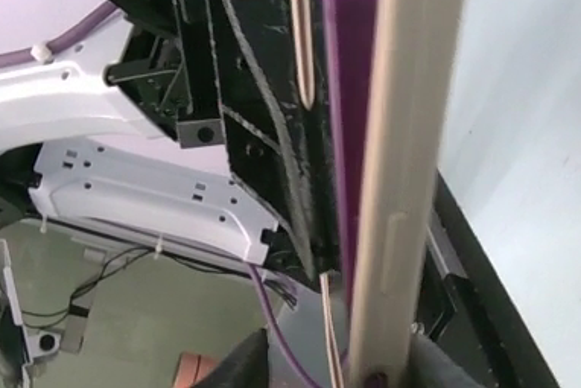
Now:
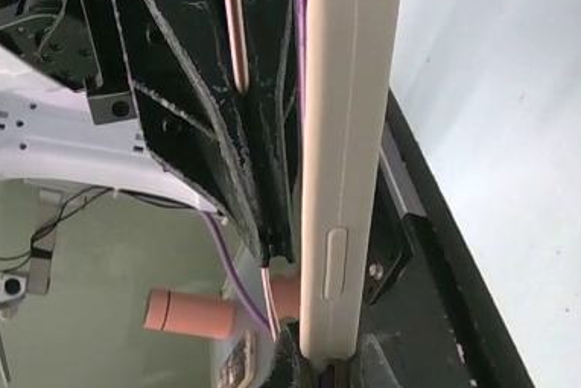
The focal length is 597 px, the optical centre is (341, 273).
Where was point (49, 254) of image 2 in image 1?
[86, 312]
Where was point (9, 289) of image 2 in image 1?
[44, 345]
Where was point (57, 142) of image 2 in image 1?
[119, 190]
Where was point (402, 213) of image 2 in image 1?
[444, 274]
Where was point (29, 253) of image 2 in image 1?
[67, 310]
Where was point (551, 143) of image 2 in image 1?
out of view
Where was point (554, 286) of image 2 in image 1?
out of view
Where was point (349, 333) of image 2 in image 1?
moved
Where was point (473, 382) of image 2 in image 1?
out of view
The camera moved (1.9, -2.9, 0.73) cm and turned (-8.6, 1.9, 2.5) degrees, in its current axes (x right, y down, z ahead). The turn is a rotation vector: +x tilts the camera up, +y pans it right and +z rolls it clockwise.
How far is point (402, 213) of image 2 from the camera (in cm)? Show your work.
Match in image 1: (444, 274)
Lens distortion: small
With the camera's turn undone = (444, 274) rotated by (8.6, -1.9, -2.5) degrees = (423, 180)
Disparity in y = 180 − 213 = -33 px
Pixels from centre = 180 − 273 = -93 px
Depth = (focal length × move down − pixels from centre × move ahead) ÷ disparity = (597 × (-2.9) − (-93) × 0.73) ÷ (-33) = (-1731.3 − (-67.89)) ÷ (-33) = -1663.41 ÷ (-33) = 50.4 cm
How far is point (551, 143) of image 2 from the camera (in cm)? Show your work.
Match in image 1: out of view, so can't triangulate
Depth by eye ≈ 35.7 cm
